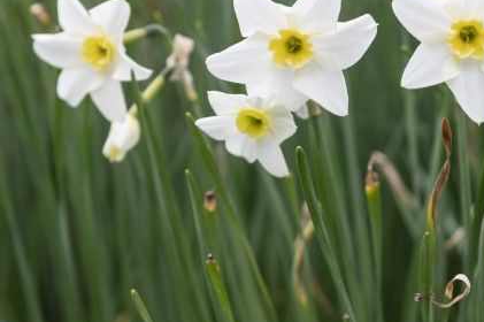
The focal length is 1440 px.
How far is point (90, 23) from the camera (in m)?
0.622
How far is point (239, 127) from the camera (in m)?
0.594
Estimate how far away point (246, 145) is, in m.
0.595
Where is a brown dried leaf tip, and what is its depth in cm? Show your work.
Position in the image: (440, 176)
Edges: (430, 230), (448, 121)
Apparent span = sqrt((448 - 430)^2 + (230 - 121)^2) = 110 px
Physical span ≈ 4.5 cm
Depth = focal length * physical span / apparent span = 1440 * 4.5 / 110 = 58.9 cm
